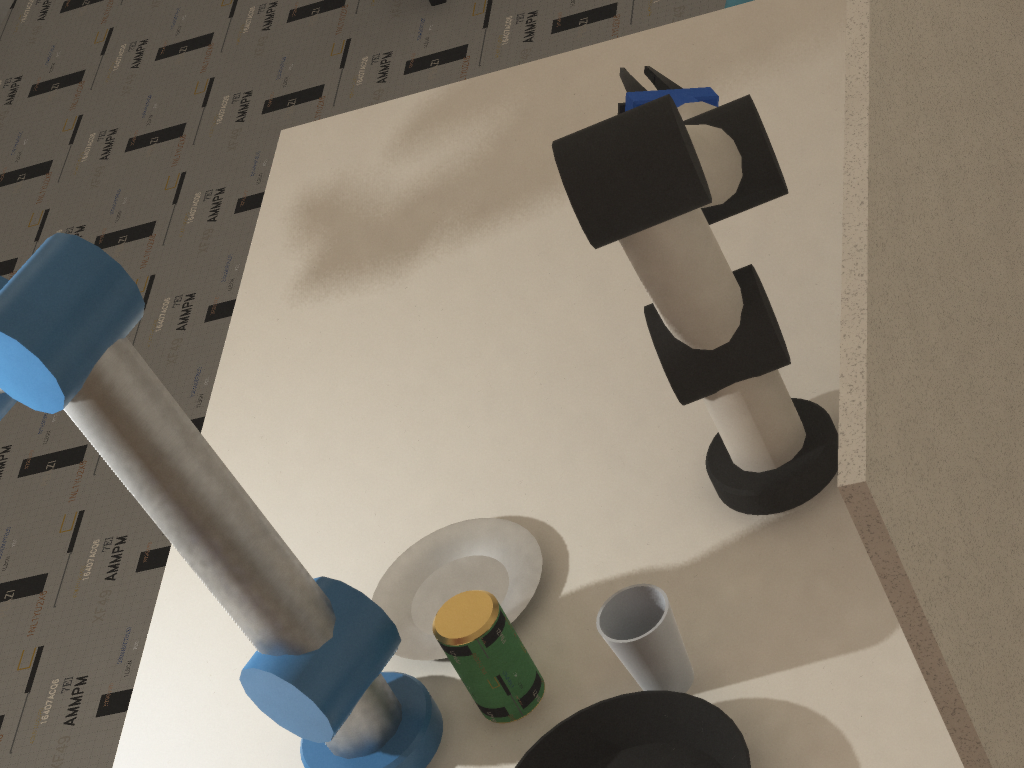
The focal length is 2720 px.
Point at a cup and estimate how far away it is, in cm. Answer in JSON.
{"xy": [646, 638], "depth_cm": 241.2}
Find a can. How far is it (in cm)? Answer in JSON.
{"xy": [488, 656], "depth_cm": 247.7}
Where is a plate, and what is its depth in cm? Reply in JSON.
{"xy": [455, 570], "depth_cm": 271.6}
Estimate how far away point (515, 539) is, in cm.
270.0
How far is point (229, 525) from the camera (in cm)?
237.3
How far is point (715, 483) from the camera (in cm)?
261.7
